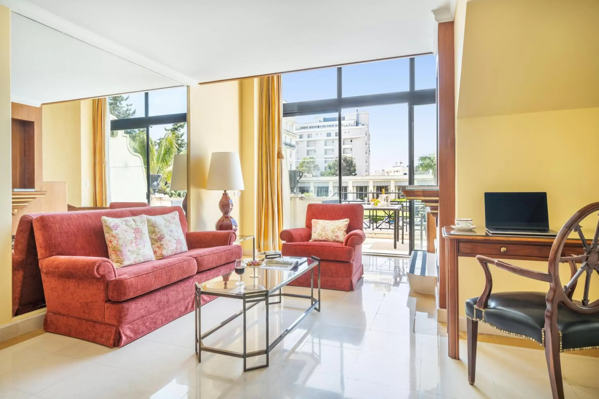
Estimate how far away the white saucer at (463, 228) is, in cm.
218.0
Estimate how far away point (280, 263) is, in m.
2.883
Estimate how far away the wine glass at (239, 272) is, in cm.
244.5
